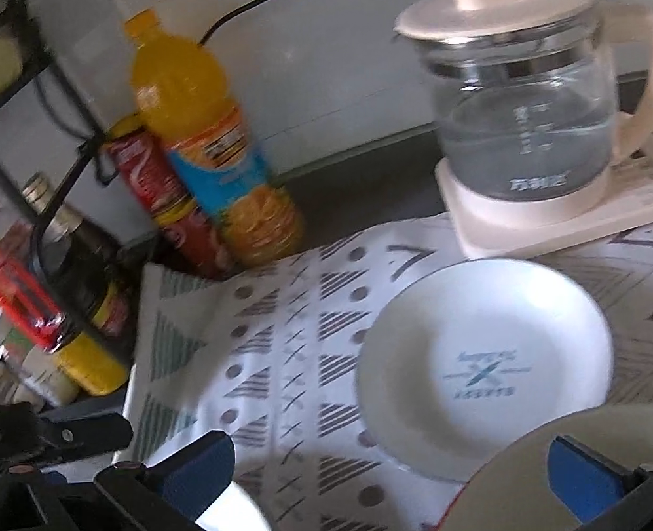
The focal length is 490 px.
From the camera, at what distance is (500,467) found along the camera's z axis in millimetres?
182

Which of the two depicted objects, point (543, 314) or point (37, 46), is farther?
point (37, 46)

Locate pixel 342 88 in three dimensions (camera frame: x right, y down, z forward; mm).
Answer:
(12, -181, 478)

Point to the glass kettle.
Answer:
[533,110]

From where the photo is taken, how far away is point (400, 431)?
1.004 feet

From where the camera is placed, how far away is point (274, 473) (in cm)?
33.7

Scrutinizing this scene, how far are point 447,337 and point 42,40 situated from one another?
0.473 metres

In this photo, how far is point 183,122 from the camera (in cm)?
40.1

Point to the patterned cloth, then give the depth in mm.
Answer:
(310,359), 401 mm

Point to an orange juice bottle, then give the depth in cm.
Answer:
(205,149), 41.5 cm

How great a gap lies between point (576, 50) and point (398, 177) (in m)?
0.257

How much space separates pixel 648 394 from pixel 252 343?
0.332 metres

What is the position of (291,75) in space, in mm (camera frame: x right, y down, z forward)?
(-38, -191, 466)

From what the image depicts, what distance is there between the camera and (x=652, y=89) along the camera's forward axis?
0.320 meters

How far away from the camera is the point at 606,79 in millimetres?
300

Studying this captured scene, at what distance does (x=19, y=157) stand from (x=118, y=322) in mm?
257

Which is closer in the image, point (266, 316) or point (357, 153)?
point (266, 316)

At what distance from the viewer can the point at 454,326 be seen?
1.171 feet

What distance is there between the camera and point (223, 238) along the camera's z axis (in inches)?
19.66

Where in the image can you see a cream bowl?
(513, 510)

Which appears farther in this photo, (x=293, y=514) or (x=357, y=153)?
(x=357, y=153)
